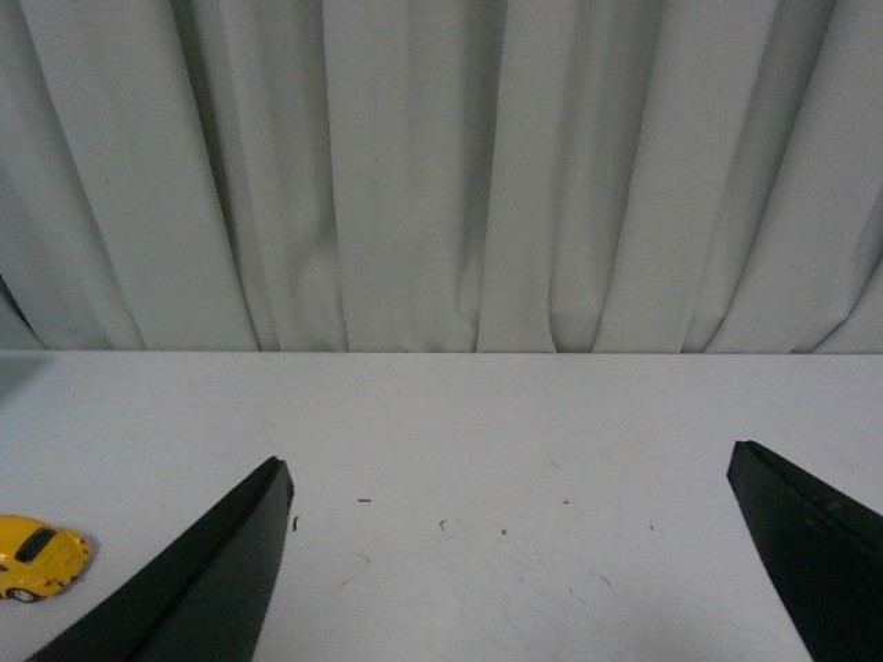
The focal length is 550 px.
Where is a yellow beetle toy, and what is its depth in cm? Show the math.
Location: (40, 556)
Edges: (45, 523), (45, 597)
Span in pixels = 597 - 523 = 74 px
Physical span ≈ 4.6 cm
Depth = focal length × physical span / span in pixels = 550 × 4.6 / 74 = 34.2 cm
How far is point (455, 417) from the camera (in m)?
0.525
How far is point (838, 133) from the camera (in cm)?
44.8
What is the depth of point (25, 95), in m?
0.467
